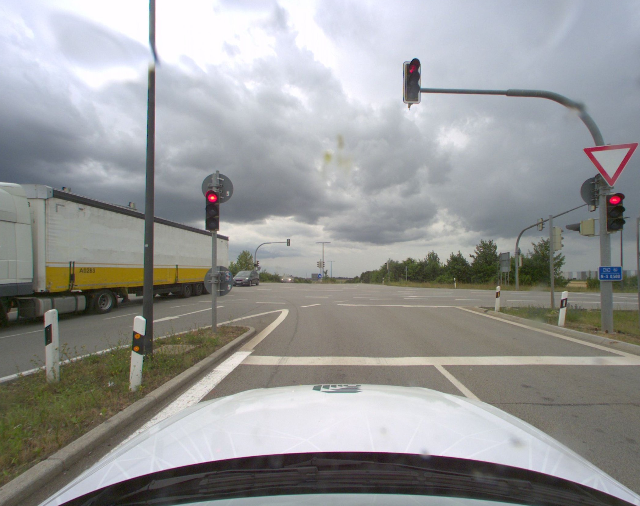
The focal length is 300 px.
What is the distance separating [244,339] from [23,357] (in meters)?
3.90

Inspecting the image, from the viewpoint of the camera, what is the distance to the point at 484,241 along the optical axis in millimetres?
41883

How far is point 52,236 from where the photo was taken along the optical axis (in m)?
9.61

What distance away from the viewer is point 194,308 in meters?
12.6

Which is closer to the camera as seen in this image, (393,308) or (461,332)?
(461,332)

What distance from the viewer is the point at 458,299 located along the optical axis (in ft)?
53.9

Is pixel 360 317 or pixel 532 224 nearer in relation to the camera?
pixel 360 317

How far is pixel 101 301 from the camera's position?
1128 cm

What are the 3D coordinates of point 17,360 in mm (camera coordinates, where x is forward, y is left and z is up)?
(5396, 5359, -1900)

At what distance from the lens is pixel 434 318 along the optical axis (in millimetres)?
9599

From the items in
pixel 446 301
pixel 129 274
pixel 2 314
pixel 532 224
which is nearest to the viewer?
pixel 2 314

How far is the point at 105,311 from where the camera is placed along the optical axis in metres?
11.6

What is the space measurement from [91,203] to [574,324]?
15485 mm

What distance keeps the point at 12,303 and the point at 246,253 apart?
42.9 m

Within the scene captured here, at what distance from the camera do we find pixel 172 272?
50.4ft

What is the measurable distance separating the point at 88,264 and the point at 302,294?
11499mm

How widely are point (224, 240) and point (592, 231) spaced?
20.2m

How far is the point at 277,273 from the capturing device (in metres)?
67.4

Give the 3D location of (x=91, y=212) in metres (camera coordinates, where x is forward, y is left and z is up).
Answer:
(10.78, 7.91, 1.37)

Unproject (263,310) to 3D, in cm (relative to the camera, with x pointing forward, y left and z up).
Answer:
(1166, 220, -224)

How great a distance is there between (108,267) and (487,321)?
44.1 ft

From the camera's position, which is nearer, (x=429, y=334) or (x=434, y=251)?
(x=429, y=334)

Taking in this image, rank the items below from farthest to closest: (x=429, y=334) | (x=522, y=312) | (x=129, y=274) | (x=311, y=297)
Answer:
(x=311, y=297), (x=129, y=274), (x=522, y=312), (x=429, y=334)
